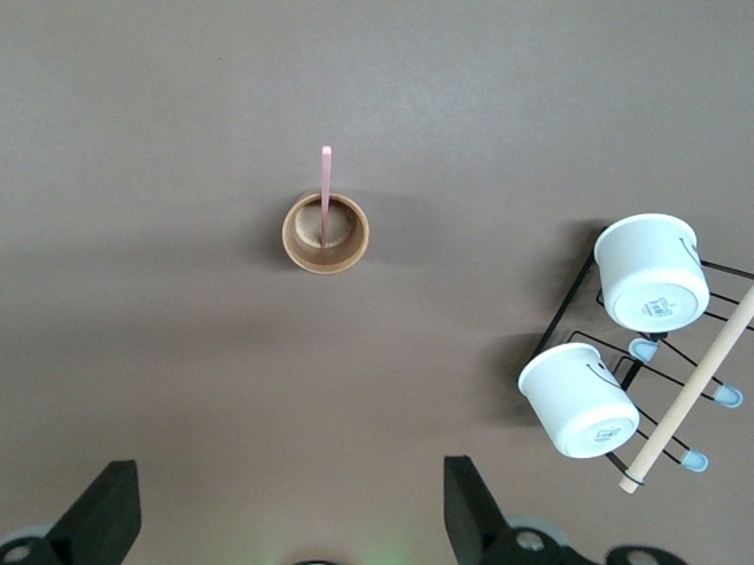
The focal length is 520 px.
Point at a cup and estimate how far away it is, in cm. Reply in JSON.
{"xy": [588, 415], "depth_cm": 48.9}
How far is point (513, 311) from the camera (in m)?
0.64
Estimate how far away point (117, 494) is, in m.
0.13
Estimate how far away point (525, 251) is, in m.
0.62
